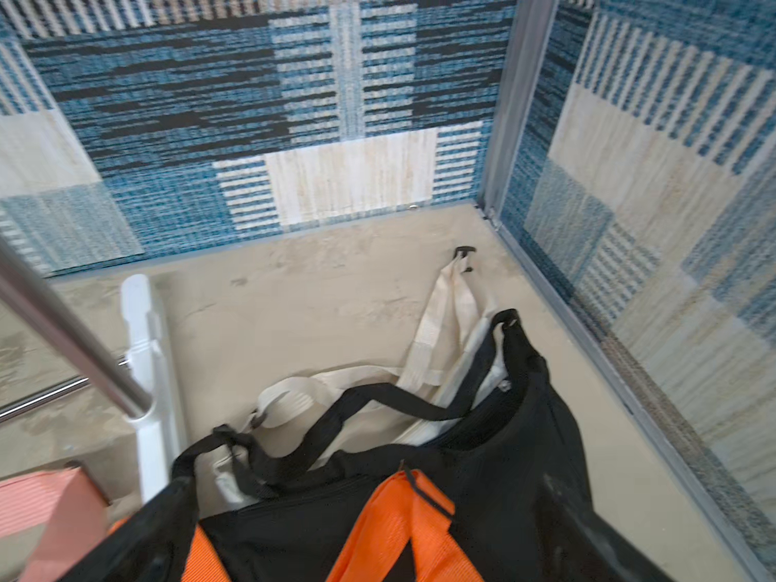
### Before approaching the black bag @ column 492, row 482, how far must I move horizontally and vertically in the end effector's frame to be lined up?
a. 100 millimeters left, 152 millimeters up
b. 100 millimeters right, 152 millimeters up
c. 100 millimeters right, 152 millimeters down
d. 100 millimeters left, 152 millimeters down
c

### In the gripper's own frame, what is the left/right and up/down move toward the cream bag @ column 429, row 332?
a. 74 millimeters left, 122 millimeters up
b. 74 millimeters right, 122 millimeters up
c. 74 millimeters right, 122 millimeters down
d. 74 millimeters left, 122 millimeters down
c

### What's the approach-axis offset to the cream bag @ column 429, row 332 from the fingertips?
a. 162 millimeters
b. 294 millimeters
b

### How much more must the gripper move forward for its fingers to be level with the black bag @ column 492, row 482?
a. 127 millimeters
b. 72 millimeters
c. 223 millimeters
a

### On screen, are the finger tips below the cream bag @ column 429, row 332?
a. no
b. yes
b

